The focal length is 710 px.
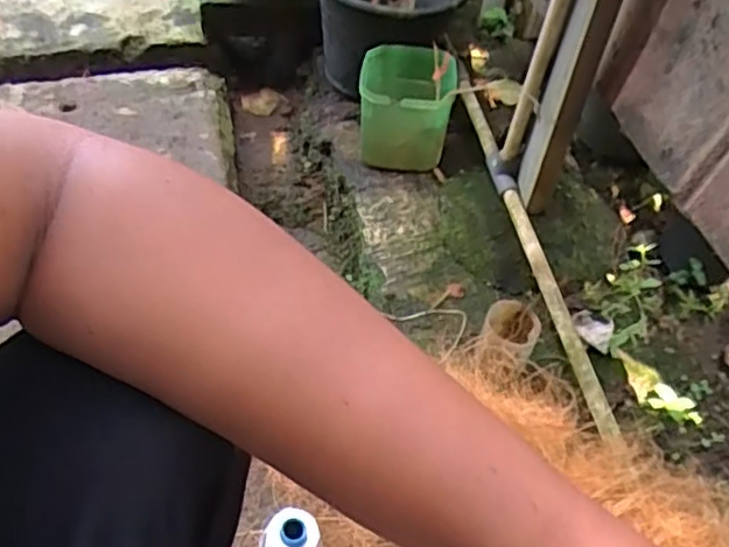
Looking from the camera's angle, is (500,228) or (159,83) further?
(159,83)

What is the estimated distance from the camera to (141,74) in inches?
51.37

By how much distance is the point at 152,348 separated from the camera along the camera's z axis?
261 millimetres

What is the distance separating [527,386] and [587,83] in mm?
373

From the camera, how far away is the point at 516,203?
1005mm

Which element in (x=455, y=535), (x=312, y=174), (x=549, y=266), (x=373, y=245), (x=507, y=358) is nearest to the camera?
(x=455, y=535)

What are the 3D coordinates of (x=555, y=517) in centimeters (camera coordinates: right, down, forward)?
(6.5, 8.4, 24.9)

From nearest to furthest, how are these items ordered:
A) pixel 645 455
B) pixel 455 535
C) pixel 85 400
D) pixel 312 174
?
1. pixel 455 535
2. pixel 85 400
3. pixel 645 455
4. pixel 312 174

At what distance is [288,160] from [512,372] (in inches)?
25.53

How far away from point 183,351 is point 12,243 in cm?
7.8

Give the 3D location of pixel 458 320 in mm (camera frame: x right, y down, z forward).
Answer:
(125, 63, 969)

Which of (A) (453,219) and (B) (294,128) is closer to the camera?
(A) (453,219)

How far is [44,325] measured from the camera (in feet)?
0.898

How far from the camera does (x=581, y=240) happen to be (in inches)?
39.76

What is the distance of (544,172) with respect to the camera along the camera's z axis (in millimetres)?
996

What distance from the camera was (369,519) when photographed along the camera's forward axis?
0.888 ft

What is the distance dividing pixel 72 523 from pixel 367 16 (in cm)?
100.1

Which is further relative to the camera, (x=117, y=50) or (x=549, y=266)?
(x=117, y=50)

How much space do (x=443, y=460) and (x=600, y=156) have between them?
0.970 meters

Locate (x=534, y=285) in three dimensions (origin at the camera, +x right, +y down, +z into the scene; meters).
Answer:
(0.224, 0.016, 0.972)

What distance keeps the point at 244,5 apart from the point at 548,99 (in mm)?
695

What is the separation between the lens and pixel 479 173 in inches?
44.06

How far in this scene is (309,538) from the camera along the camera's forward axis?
0.646m
